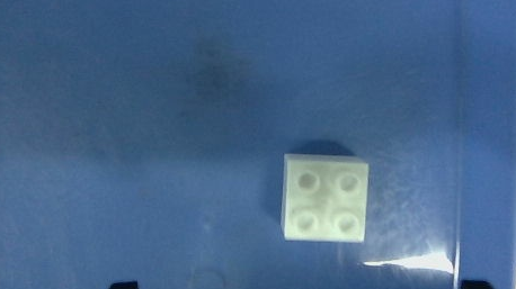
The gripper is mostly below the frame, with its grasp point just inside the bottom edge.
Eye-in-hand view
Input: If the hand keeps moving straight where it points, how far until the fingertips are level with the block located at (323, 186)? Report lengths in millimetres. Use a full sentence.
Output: Measured along the approach axis, the fingertips are short of the block located at (323, 186) by 75 mm.
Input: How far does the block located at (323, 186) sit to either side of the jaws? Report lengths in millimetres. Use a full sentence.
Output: Centering the tool tip on the block located at (323, 186) calls for a sideways translation of 16 mm to the right.
